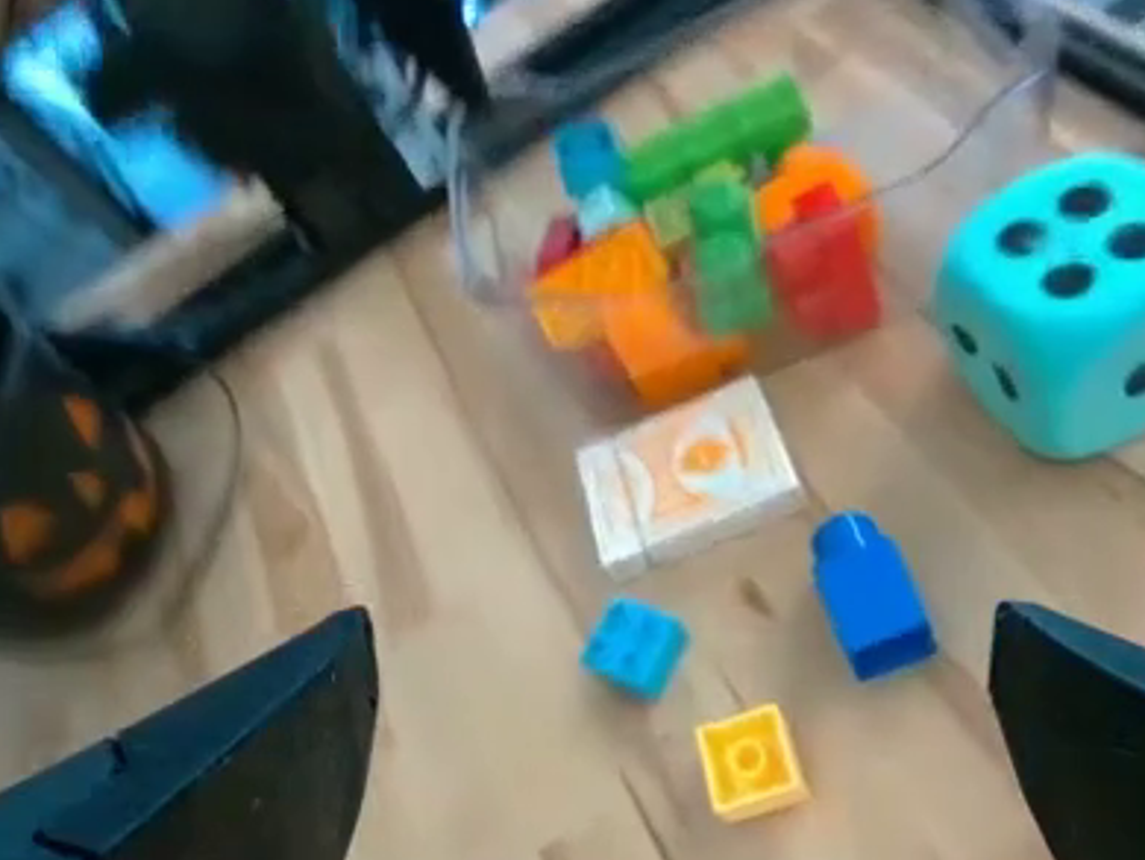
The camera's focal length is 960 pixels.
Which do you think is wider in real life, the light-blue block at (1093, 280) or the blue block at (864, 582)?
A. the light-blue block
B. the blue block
A
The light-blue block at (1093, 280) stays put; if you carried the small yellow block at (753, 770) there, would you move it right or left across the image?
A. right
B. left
A
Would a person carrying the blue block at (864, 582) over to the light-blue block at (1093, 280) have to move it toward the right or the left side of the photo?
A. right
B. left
A
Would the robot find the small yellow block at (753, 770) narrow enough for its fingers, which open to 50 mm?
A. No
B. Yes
B
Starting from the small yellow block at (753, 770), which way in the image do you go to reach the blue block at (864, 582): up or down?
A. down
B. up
B
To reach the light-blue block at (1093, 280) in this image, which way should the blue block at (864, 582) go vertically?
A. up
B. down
A
